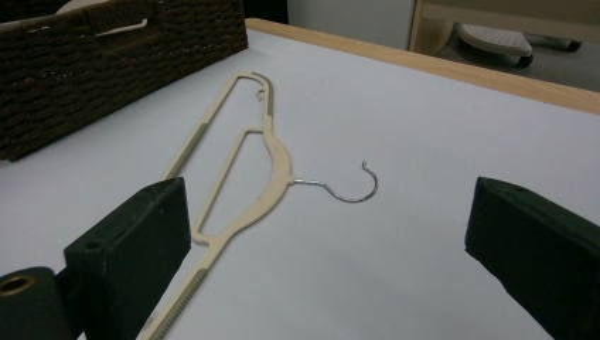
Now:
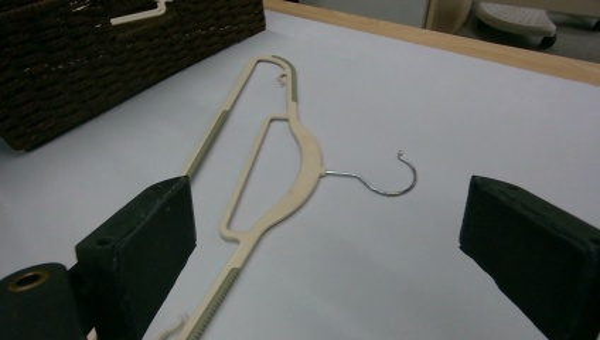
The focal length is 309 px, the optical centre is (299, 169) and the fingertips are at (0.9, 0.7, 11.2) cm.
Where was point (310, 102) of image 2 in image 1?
[285, 116]
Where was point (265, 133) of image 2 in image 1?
[240, 145]
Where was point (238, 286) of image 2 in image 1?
[205, 286]
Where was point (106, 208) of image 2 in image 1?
[86, 215]
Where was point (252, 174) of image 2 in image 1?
[225, 183]
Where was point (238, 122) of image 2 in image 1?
[215, 134]
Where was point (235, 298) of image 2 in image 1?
[202, 296]
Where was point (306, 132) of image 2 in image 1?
[278, 144]
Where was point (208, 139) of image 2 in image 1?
[186, 150]
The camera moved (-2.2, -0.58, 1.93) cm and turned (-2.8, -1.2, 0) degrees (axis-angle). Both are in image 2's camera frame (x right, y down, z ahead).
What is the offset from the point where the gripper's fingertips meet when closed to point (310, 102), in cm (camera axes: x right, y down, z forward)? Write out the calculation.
Match in image 1: (285, 116)
Lens distortion: small
Corrected for the turn = (285, 116) rotated by (2.8, 1.2, 0) degrees = (291, 100)
Disparity in x = 291 - 310 = -19 px
Pixels from centre = 291 - 299 = -8 px
Depth = (focal length * move right - pixels from centre * move ahead) / disparity = (309 * (-2.2) - (-8) * 1.93) / (-19) = (-679.8 - (-15.44)) / (-19) = -664.36 / (-19) = 35.0 cm
Right of the camera = (x - centre x) * depth / focal length = (310 - 299) * 35.0 / 309 = 1.2 cm
Down from the camera = (y - centre y) * depth / focal length = (102 - 169) * 35.0 / 309 = -7.6 cm
From the fingertips = (right, down, depth) - fingertips = (1.2, -7.6, 35.0) - (0.9, 0.7, 11.2) = (0.3, -8.3, 23.8) cm
Between the fingers? no
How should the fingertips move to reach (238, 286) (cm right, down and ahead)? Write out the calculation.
Match in image 1: (205, 286)
Lens distortion: small
Corrected for the turn = (205, 286) rotated by (2.8, 1.2, 0) degrees = (214, 268)
Disparity in x = 214 - 238 = -24 px
Pixels from centre = 214 - 299 = -85 px
Depth = (focal length * move right - pixels from centre * move ahead) / disparity = (309 * (-2.2) - (-85) * 1.93) / (-24) = (-679.8 - (-164.05)) / (-24) = -515.75 / (-24) = 21.5 cm
Right of the camera = (x - centre x) * depth / focal length = (238 - 299) * 21.5 / 309 = -4.2 cm
Down from the camera = (y - centre y) * depth / focal length = (286 - 169) * 21.5 / 309 = 8.1 cm
From the fingertips = (right, down, depth) - fingertips = (-4.2, 8.1, 21.5) - (0.9, 0.7, 11.2) = (-5.1, 7.4, 10.3) cm
Between the fingers? no
